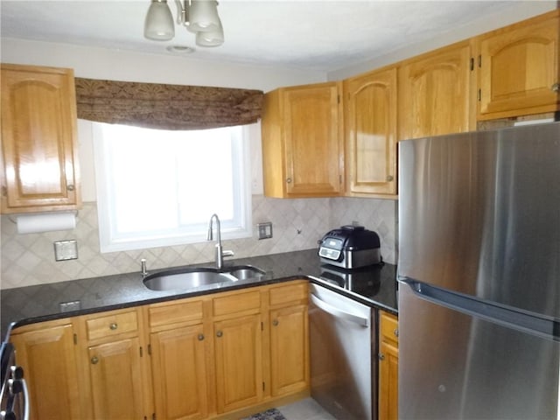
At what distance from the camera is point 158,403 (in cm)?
215

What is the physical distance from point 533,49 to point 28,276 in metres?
2.77

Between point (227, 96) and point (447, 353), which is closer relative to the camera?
point (447, 353)

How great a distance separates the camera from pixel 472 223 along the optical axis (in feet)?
4.52

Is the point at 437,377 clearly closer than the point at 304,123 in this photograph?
Yes

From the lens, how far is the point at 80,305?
1979 mm

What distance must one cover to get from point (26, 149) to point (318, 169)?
1.70m

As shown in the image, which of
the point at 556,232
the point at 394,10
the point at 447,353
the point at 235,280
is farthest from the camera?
the point at 235,280

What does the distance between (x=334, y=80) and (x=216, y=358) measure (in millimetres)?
2193

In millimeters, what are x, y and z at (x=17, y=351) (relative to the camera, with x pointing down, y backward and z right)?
(636, -1799, -1179)

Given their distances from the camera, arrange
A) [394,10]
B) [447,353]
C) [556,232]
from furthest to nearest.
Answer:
[394,10]
[447,353]
[556,232]

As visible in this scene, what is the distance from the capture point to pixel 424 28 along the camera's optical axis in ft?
7.34

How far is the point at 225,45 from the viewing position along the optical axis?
7.97 ft

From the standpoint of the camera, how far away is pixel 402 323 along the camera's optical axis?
1.73 meters

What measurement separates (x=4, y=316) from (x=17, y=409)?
21.2 inches

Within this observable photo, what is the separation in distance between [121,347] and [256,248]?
1.24m

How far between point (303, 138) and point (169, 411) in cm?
184

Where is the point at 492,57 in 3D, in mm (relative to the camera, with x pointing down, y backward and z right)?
(-668, -1749, 928)

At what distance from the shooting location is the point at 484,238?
4.40 feet

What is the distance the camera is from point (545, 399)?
3.99 ft

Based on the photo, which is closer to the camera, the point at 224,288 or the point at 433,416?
the point at 433,416

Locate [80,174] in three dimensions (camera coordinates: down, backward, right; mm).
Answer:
(-210, -2367, -1178)

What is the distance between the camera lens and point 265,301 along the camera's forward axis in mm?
2396
